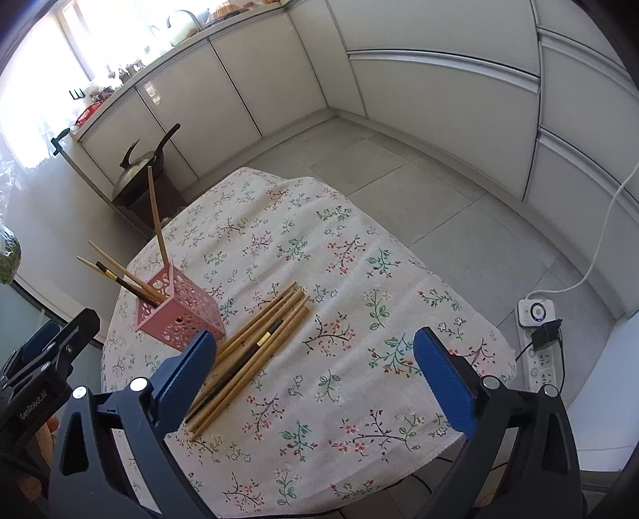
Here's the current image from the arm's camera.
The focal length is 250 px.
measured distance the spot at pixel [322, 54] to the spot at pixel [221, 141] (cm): 66.1
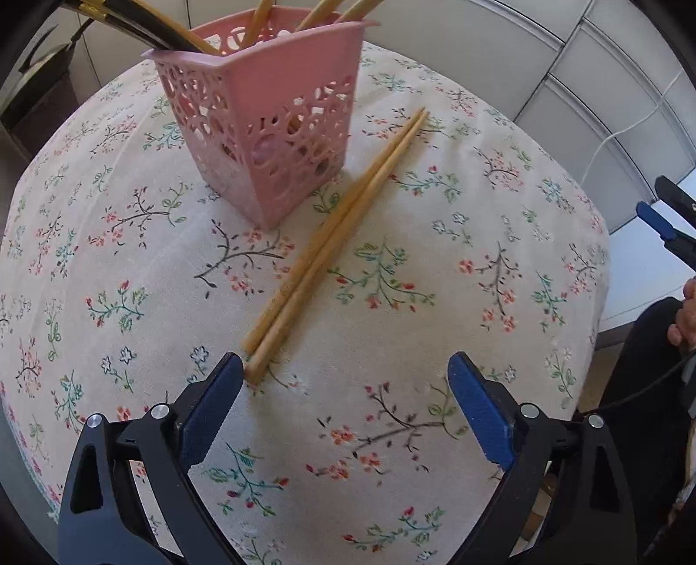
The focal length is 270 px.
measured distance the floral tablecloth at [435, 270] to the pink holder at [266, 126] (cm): 11.3
